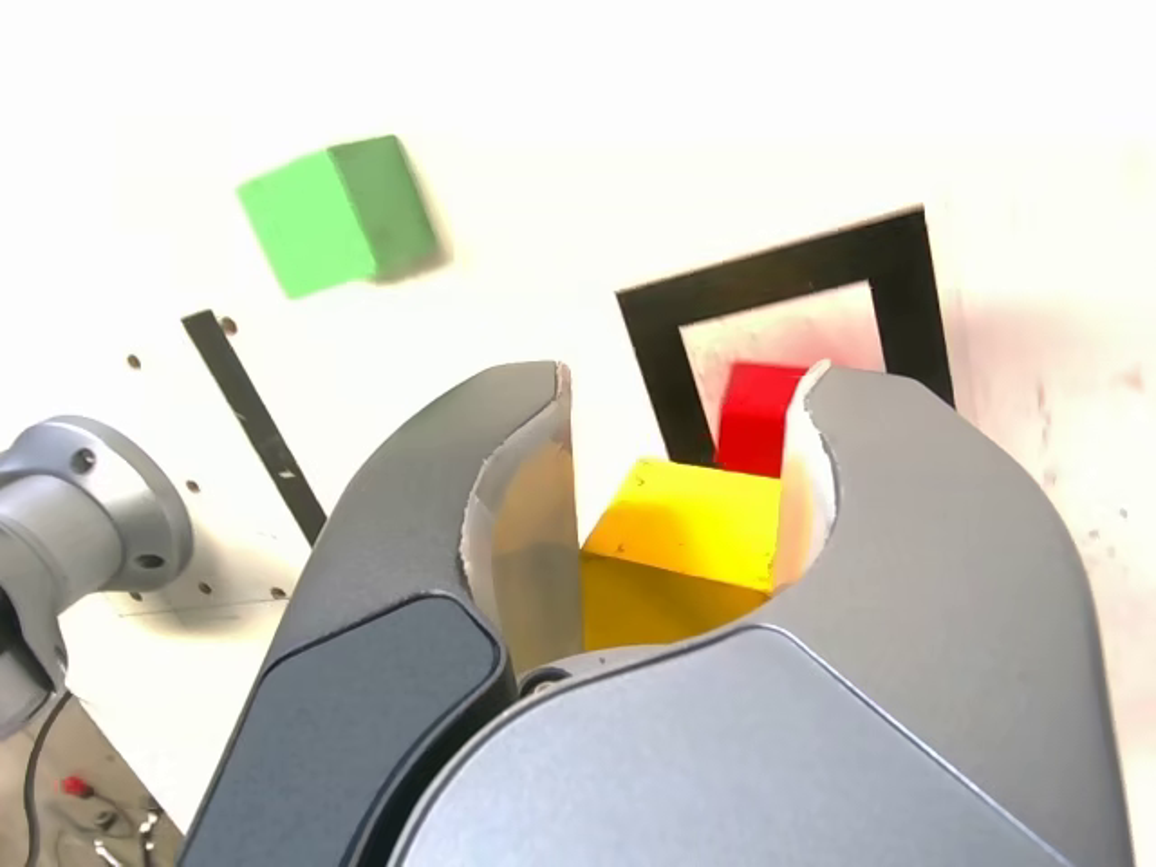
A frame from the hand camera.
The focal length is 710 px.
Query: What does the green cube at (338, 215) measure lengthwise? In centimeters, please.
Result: 5.5 centimeters
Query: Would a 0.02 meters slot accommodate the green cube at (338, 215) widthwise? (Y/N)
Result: N
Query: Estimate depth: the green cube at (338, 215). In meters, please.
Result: 0.216 meters
